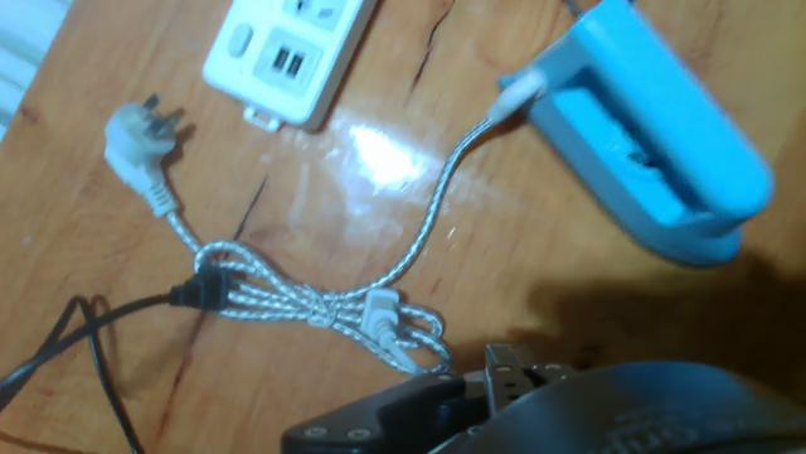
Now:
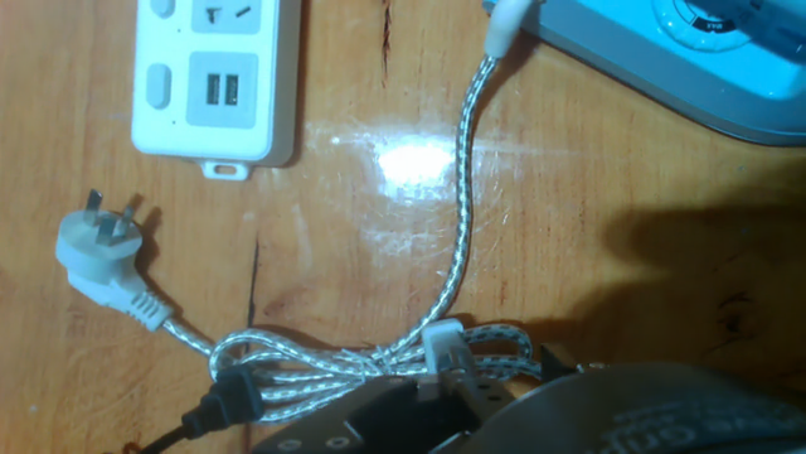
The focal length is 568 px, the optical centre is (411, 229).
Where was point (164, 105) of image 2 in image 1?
[238, 55]
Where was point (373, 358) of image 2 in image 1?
[324, 298]
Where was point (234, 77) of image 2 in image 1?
[300, 58]
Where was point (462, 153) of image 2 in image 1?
[445, 176]
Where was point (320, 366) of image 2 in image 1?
[282, 289]
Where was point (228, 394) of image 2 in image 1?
[208, 284]
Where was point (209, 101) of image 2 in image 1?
[274, 66]
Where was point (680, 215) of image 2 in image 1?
[576, 278]
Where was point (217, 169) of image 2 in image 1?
[255, 115]
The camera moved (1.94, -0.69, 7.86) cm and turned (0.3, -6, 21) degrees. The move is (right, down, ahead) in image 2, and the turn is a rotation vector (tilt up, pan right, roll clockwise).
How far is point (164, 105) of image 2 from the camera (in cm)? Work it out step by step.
Same point in image 1: (238, 55)
Lens distortion: small
With the camera's turn undone = (238, 55) rotated by (-0.3, 6, -21) degrees = (252, 124)
Disparity in x = 252 - 164 = 88 px
Pixels from centre = 252 - 411 = -159 px
Depth = (focal length * move right - pixels from centre * move ahead) / disparity = (568 * 1.94 - (-159) * 7.86) / 88 = (1101.92 - (-1249.74)) / 88 = 2351.66 / 88 = 26.7 cm
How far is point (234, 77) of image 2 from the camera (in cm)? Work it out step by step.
Same point in image 1: (300, 58)
Lens distortion: small
With the camera's turn undone = (300, 58) rotated by (-0.3, 6, -21) degrees = (308, 104)
Disparity in x = 308 - 234 = 74 px
Pixels from centre = 308 - 411 = -103 px
Depth = (focal length * move right - pixels from centre * move ahead) / disparity = (568 * 1.94 - (-103) * 7.86) / 74 = (1101.92 - (-809.58)) / 74 = 1911.5 / 74 = 25.8 cm
